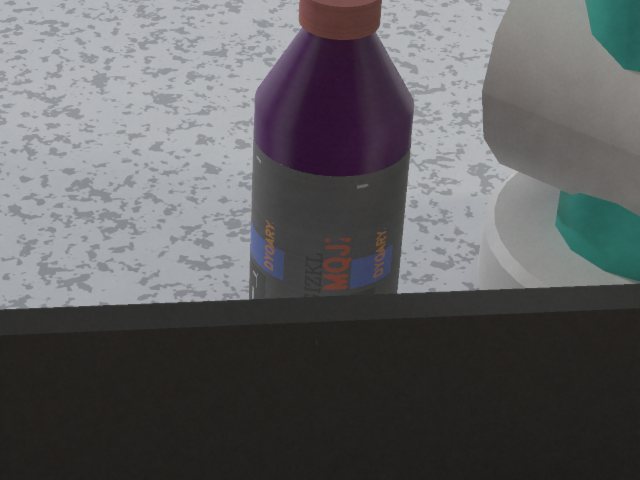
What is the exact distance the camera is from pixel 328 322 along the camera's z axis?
1.269 feet

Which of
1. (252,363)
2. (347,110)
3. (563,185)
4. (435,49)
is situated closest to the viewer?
(252,363)

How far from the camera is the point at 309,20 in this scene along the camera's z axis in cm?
58.0

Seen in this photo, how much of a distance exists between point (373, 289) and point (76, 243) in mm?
151

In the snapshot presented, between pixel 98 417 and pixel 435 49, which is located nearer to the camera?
pixel 98 417

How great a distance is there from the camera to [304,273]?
619 millimetres

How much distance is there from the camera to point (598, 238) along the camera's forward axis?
2.114 feet

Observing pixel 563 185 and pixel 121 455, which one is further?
pixel 563 185

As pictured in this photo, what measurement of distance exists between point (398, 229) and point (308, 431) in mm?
230

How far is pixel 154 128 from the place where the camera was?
794mm

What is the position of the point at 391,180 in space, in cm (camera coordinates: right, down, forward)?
(2.7, -2.2, 60.5)

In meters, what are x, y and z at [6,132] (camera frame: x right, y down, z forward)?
(-0.152, -0.052, 0.784)

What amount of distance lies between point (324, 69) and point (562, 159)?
4.21 inches

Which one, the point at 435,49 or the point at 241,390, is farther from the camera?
the point at 435,49

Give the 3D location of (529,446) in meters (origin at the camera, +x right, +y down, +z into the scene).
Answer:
(0.054, 0.054, 0.418)

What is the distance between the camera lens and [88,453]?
400mm

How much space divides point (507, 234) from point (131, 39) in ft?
0.957

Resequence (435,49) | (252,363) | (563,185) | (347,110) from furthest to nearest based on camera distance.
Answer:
(435,49) → (563,185) → (347,110) → (252,363)

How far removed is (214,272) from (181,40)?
0.218 meters

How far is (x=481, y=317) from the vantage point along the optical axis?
0.392 m

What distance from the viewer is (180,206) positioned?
0.737 metres

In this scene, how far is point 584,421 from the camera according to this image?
1.365ft

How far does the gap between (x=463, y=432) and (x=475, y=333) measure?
0.032 meters
